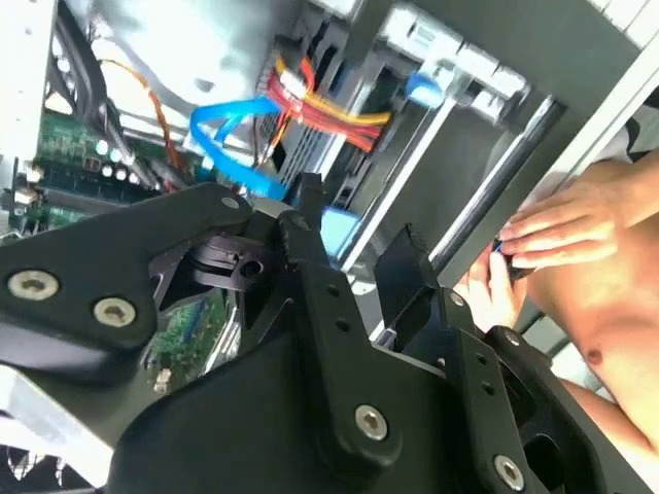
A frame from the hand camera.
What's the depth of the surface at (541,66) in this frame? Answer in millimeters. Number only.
172
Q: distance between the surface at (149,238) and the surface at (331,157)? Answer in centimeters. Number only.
13.1
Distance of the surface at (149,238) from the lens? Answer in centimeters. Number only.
8.1
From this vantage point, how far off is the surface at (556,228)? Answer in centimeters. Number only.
43.8
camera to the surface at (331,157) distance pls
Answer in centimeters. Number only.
20.0
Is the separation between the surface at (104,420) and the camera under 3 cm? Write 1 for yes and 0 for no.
0
